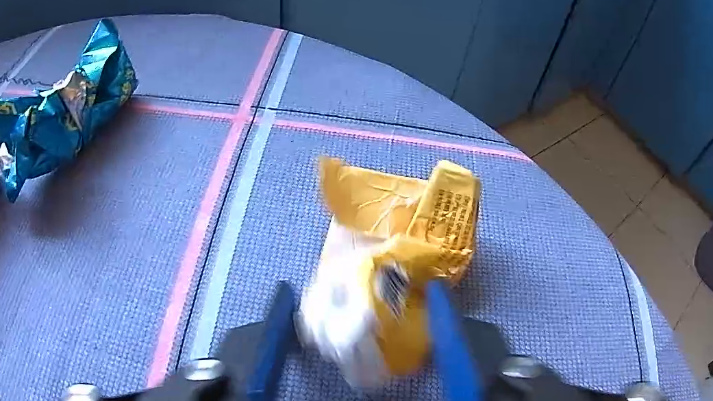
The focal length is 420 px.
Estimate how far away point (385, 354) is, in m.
0.101
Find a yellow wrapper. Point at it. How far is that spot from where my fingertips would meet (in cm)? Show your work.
Where the fingertips would meet: pixel (365, 298), depth ≈ 12.9 cm
Yellow wrapper: pixel (424, 223), depth ≈ 11.7 cm
Ahead = object depth - fingertip depth = 11.7 - 12.9 = -1.2 cm
Right of the fingertips ≈ 1.7 cm
Down from the fingertips ≈ -2.5 cm
Total distance = √(ahead² + right² + down²) = √((-1.2)² + 1.7² + (-2.5)²) = 3.3 cm
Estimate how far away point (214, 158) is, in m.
0.163
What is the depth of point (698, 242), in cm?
94.7
